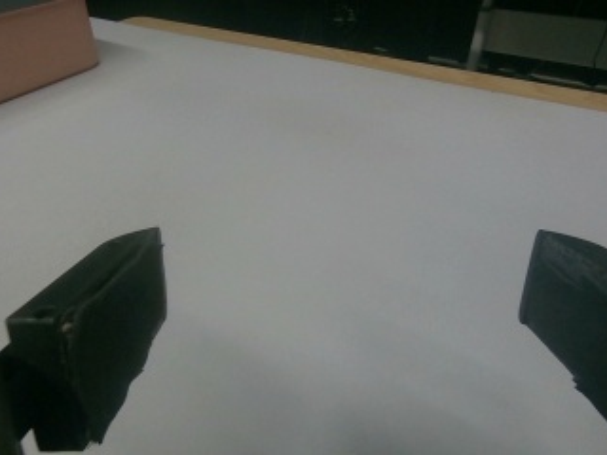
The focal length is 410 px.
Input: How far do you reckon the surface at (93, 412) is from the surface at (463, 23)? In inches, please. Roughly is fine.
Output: Best guess: 72 inches.
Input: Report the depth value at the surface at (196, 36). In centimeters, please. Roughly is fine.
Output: Roughly 55 centimeters.
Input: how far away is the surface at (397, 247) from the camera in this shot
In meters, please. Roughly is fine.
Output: About 0.24 meters from the camera.
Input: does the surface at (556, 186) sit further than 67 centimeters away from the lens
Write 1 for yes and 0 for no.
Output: 0
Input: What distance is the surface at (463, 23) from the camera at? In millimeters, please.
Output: 1563 millimeters from the camera.
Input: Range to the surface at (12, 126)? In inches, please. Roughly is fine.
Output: I'd say 14 inches.
